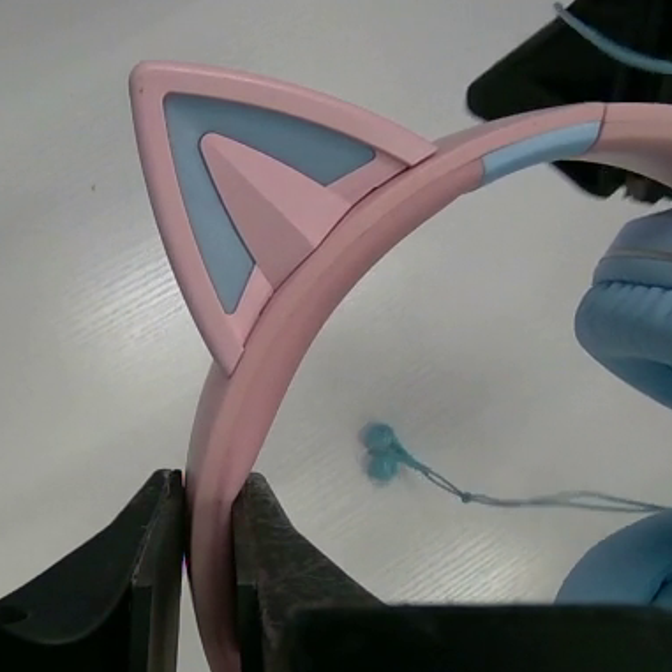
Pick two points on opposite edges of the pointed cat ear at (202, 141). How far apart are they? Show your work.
Real span ≈ 4.1 cm
Edges: (131, 76), (316, 247)
Span in pixels = √((316 − 131)² + (247 − 76)²) = 252 px
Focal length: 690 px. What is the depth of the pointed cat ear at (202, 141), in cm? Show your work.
Depth = focal length × real span ÷ span in pixels = 690 × 4.1 ÷ 252 = 11.2 cm
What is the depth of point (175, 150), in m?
0.114
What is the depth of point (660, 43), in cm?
19.7
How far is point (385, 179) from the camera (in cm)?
11.7
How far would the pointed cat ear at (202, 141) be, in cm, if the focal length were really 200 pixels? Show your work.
Depth = focal length × real span ÷ span in pixels = 200 × 4.1 ÷ 252 = 3.3 cm
